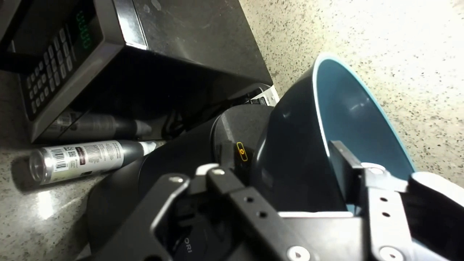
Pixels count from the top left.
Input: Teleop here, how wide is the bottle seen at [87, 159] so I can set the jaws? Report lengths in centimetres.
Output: ~4.9 centimetres
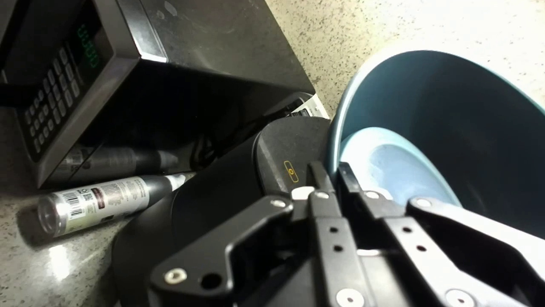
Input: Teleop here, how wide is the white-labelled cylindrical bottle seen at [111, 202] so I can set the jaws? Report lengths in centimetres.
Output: ~5.0 centimetres
